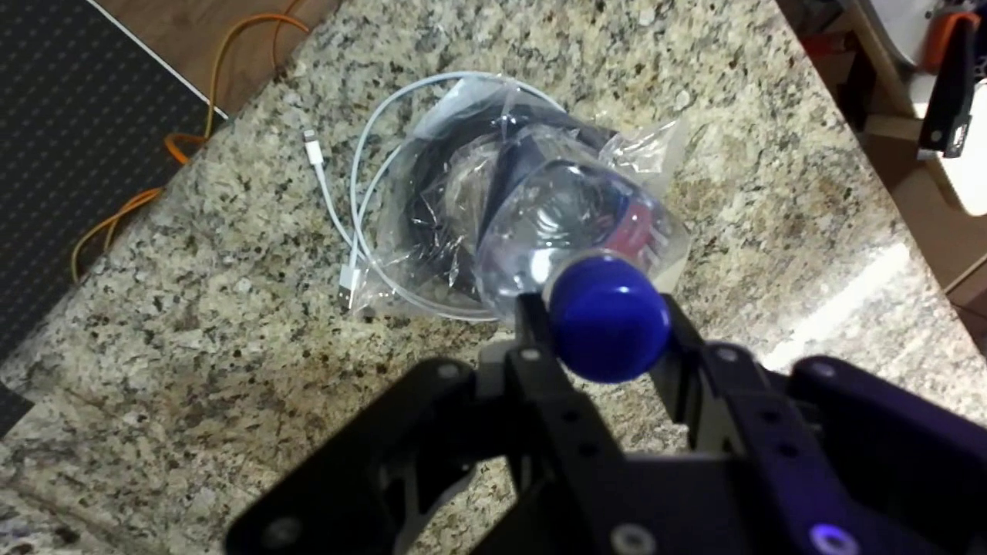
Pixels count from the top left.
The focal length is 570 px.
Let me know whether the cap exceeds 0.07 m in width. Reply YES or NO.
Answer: NO.
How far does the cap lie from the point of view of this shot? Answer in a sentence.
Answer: The camera sees the cap at a depth of 0.144 m.
